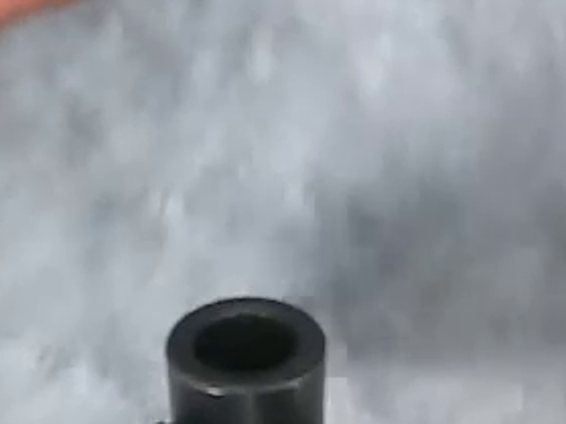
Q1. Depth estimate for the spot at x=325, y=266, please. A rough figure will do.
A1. Around 136 millimeters.

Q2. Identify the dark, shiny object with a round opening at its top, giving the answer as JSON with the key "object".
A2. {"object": "hollow black cylinder"}

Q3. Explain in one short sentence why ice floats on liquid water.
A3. Ice floats because it is less dense than liquid water.

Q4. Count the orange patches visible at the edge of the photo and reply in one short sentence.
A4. There is one orange patch, in the top left corner.

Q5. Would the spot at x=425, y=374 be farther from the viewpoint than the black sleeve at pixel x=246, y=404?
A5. Yes.

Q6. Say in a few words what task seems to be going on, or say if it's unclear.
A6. Unclear; perhaps handling a hollow part

